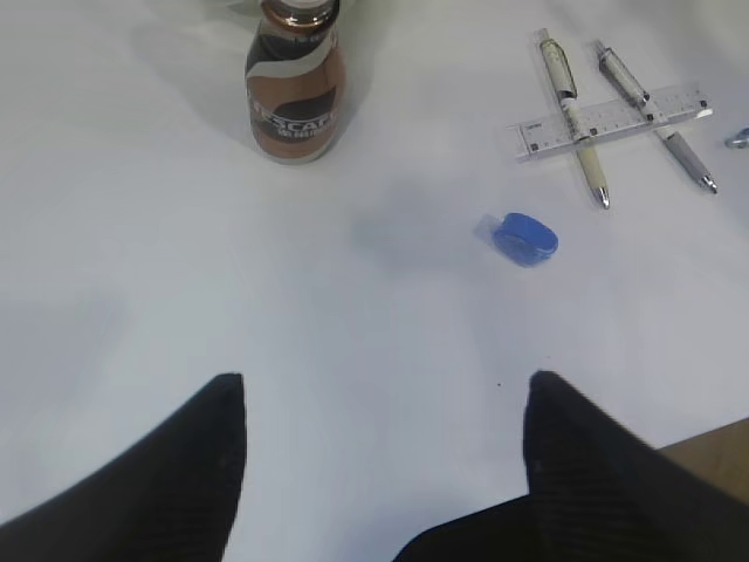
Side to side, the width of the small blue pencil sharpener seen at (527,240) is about 3.7 cm.
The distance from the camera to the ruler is 44.1 cm.
